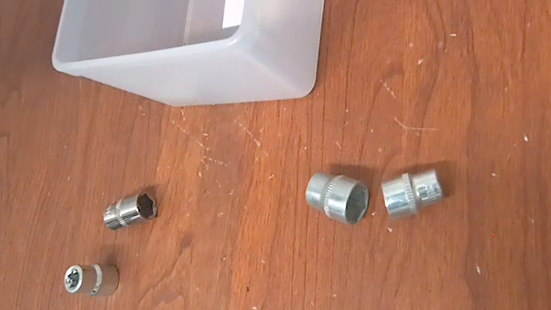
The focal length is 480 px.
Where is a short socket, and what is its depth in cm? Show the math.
Pixel: (337, 194)
Edge pixels: (307, 187), (367, 207)
Size in the image = sqrt((367 - 307)^2 + (207 - 187)^2) = 63 px
Physical size: about 2.7 cm
Distance = focal length * physical size / size in the image = 480 * 2.7 / 63 = 20.6 cm
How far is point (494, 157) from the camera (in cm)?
19.6
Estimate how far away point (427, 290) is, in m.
0.195
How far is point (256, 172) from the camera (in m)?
0.246
